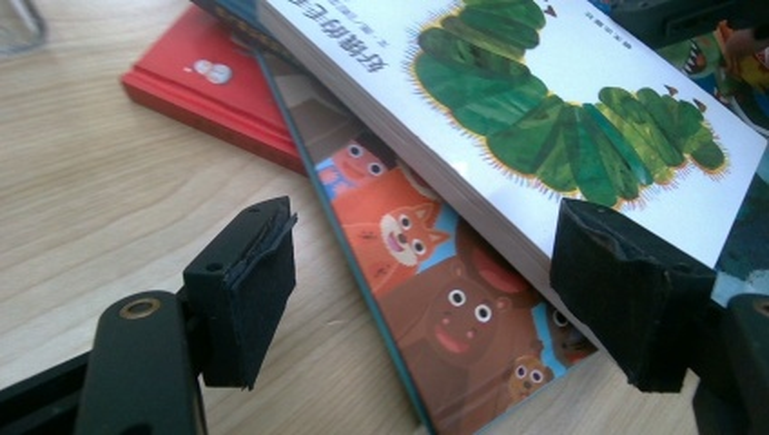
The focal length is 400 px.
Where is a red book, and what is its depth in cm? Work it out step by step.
Pixel: (196, 78)
Edges: (158, 42), (288, 168)
Span in the image = √((288 − 158)² + (168 − 42)²) = 181 px
True span ≈ 6.9 cm
Distance from the camera = focal length × true span ÷ span in the image = 400 × 6.9 ÷ 181 = 15.2 cm
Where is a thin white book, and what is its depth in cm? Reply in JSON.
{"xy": [530, 107], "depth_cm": 14.2}
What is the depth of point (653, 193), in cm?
13.9
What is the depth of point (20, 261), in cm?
11.9
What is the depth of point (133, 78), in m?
0.141
